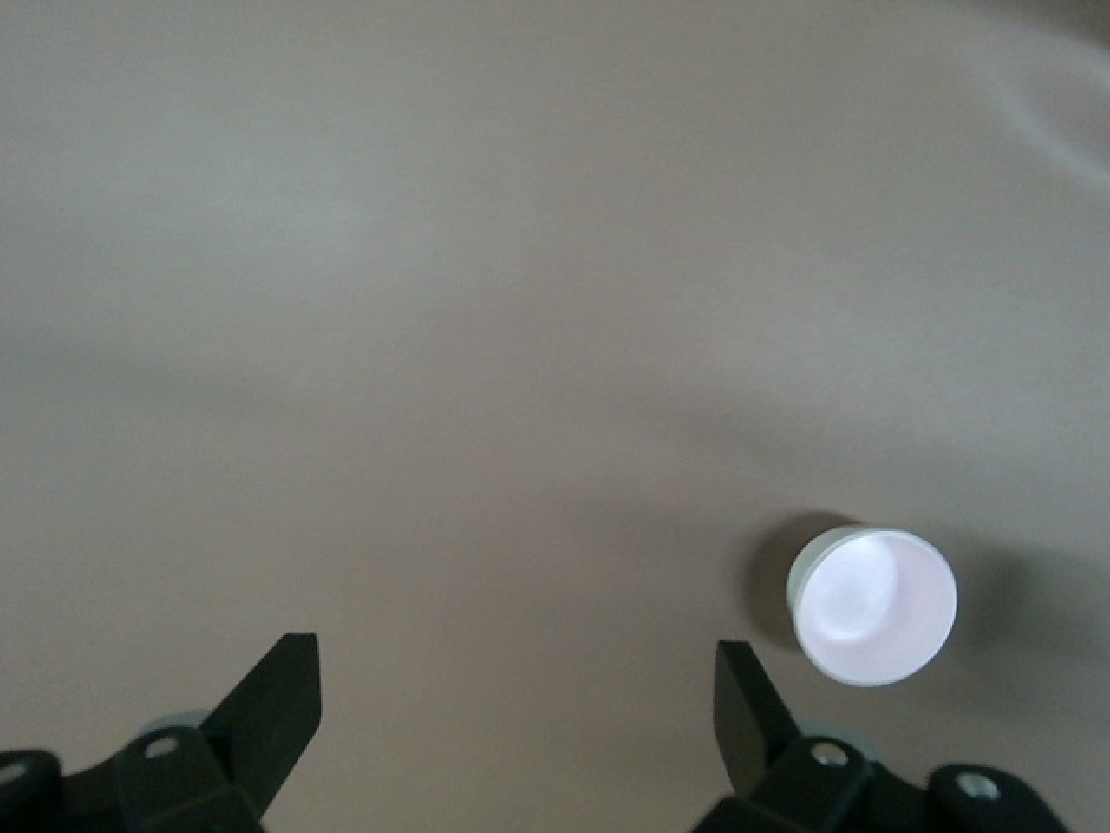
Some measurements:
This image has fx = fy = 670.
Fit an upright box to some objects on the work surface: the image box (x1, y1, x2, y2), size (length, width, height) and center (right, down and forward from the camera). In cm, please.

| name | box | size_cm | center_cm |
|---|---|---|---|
| white cup | [787, 526, 957, 685] | [12.5, 11.7, 4.2] | [23.4, 13.9, 51.0] |

